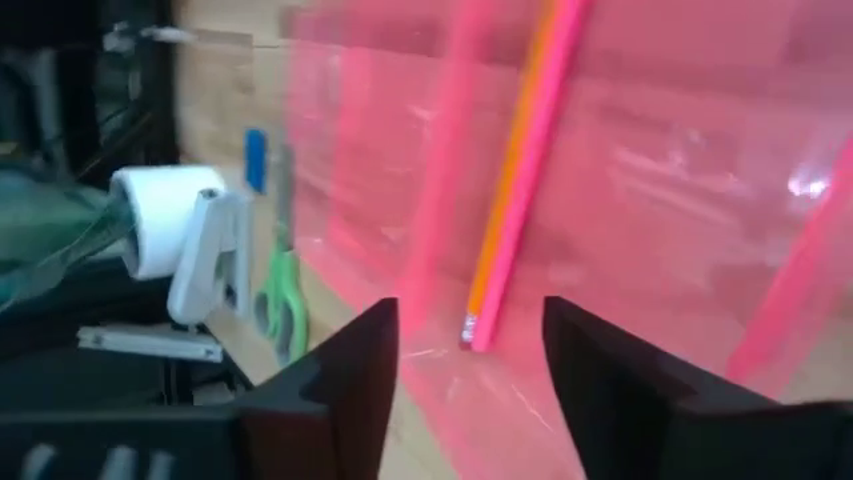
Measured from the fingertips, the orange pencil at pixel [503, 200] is 3.0 inches away.
